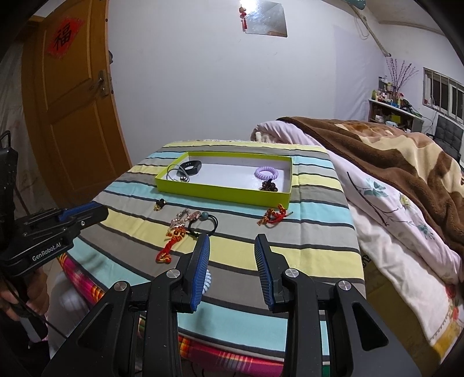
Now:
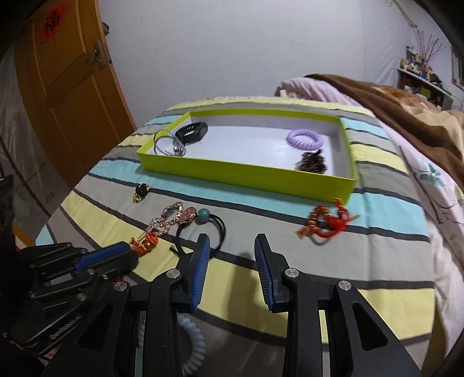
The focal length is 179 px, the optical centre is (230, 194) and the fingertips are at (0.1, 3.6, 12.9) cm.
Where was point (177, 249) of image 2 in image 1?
[191, 233]
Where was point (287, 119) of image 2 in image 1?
[256, 160]
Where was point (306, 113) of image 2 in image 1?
[269, 155]
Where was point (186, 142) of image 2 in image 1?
[188, 174]
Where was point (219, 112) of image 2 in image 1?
[209, 153]
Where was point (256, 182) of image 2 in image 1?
[235, 198]
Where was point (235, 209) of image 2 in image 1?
[222, 212]
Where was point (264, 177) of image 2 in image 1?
[239, 194]
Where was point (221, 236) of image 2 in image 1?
[215, 226]
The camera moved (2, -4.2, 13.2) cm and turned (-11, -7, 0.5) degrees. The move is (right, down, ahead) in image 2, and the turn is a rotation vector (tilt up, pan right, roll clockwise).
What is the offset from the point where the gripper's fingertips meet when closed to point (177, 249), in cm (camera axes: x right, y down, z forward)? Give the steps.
In image 1: (191, 233)
Lens distortion: small
With the camera's turn undone = (191, 233) rotated by (11, 7, -0.5) degrees = (214, 198)
Parallax in y = 198 − 249 = -51 px
Pixels from centre = 198 − 194 = 4 px
Depth = (focal length × move down − pixels from centre × move ahead) / parallax = (179 × (-4.2) − 4 × 13.2) / (-51) = (-751.8 − 52.8) / (-51) = -804.6 / (-51) = 15.8 cm
Right of the camera ≈ -5.0 cm
Down from the camera ≈ 5.2 cm
From the fingertips = (right, down, depth) − fingertips = (-5.0, 5.2, 15.8) − (0.1, 3.6, 12.9) = (-5.1, 1.6, 2.9) cm
Would closing now pinch that exact spot? no
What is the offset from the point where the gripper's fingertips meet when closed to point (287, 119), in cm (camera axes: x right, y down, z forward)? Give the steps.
In image 1: (256, 160)
Lens distortion: too large to triangulate
Estimated depth ≈ 26.1 cm
Right of the camera ≈ 9.2 cm
Down from the camera ≈ -12.1 cm
From the fingertips = (right, down, depth) − fingertips = (9.2, -12.1, 26.1) − (0.1, 3.6, 12.9) = (9.1, -15.7, 13.2) cm
Would closing now pinch that exact spot? no
